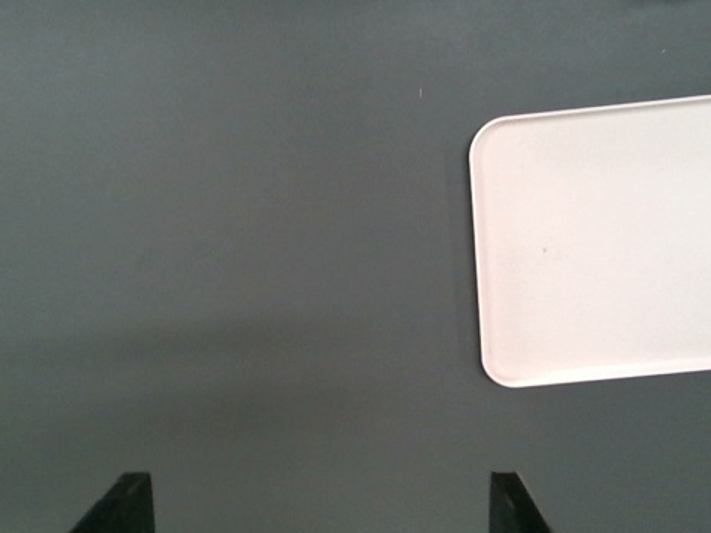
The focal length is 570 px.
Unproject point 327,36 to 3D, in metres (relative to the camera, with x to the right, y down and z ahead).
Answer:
(-0.025, -0.204, 0.513)

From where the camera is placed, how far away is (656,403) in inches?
22.78

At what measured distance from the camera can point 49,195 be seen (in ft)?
1.784

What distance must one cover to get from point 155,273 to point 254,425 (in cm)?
18.5

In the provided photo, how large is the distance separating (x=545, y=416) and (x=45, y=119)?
22.30 inches

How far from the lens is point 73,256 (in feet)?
1.822

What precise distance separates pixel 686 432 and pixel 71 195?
2.166 feet

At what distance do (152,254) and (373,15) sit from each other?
302mm

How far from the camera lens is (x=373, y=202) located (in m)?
0.542

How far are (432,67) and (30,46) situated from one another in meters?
0.363

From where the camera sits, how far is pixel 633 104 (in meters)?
0.520

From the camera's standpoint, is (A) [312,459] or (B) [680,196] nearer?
(B) [680,196]

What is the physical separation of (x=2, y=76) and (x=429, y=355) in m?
0.479

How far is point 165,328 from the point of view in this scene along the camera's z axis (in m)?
0.569

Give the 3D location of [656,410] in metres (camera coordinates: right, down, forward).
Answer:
(0.309, 0.148, 0.580)

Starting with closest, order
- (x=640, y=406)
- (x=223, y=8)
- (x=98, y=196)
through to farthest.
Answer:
(x=223, y=8) → (x=98, y=196) → (x=640, y=406)

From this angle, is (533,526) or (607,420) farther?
(607,420)

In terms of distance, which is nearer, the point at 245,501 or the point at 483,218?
the point at 483,218

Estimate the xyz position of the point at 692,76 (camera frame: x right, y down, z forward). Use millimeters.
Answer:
(302, -170, 516)

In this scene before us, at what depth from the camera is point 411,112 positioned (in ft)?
1.722

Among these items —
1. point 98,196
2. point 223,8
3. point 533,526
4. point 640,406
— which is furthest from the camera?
point 640,406

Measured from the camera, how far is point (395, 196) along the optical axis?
54.0cm

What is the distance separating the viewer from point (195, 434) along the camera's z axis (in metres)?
0.592
